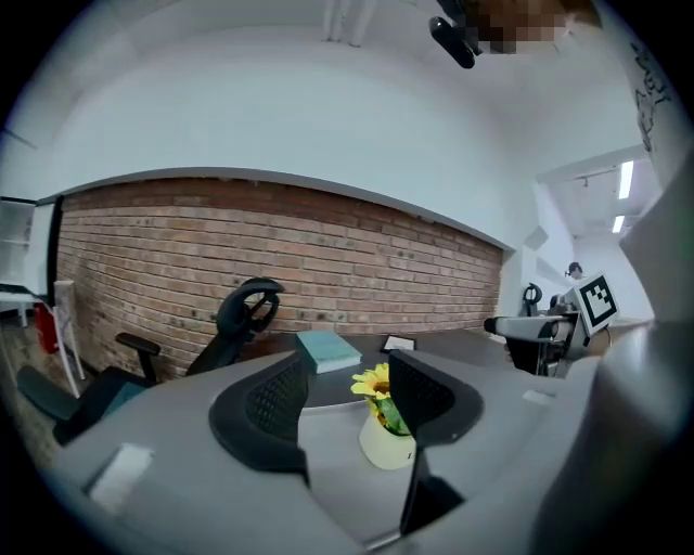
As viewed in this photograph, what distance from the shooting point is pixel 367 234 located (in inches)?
30.73

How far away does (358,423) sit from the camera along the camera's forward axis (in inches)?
10.17

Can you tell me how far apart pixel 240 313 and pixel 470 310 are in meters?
1.341

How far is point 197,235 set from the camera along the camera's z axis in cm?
57.2

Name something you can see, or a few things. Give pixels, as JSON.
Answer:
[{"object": "potted flower", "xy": [385, 434]}]

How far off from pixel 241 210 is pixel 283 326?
552 millimetres

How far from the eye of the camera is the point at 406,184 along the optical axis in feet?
2.226

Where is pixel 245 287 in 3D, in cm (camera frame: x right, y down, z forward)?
(-21.9, 2.9, 31.7)

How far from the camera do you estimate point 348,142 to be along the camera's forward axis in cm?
59.8

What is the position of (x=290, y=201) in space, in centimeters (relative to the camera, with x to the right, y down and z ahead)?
(-25.9, -32.9, 67.6)

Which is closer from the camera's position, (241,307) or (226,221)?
(241,307)

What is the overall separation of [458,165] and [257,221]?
1.149 metres

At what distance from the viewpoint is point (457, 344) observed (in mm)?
732

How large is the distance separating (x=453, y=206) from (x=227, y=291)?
119.7 centimetres

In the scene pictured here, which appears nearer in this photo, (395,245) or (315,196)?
(315,196)

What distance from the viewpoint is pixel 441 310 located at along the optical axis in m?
0.936

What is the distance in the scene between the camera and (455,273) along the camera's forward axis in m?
0.959

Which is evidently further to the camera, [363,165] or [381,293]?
[381,293]
